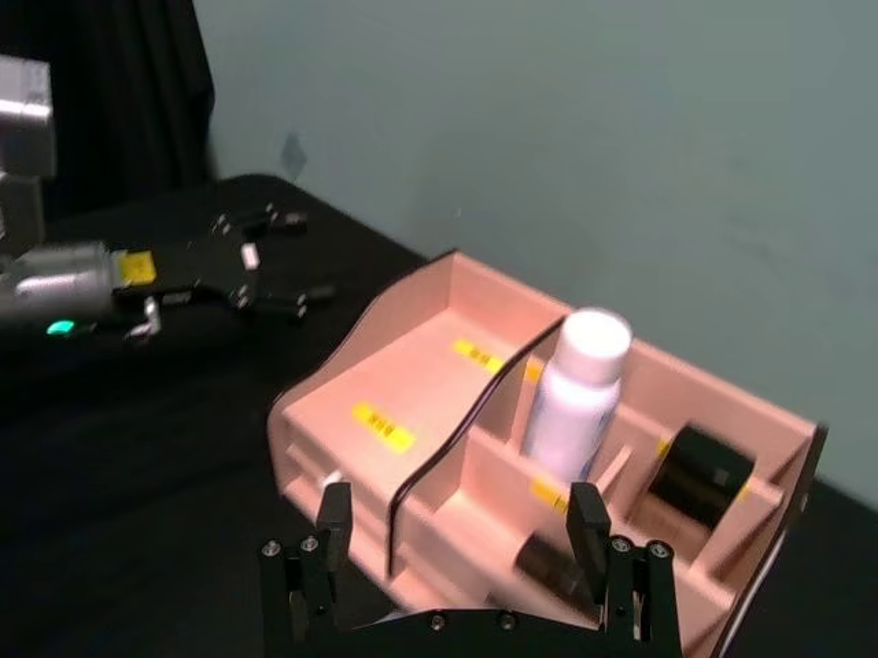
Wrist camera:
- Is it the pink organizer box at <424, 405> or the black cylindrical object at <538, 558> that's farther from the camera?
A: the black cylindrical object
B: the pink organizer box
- B: the pink organizer box
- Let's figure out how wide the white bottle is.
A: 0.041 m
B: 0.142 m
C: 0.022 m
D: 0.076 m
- A: 0.041 m
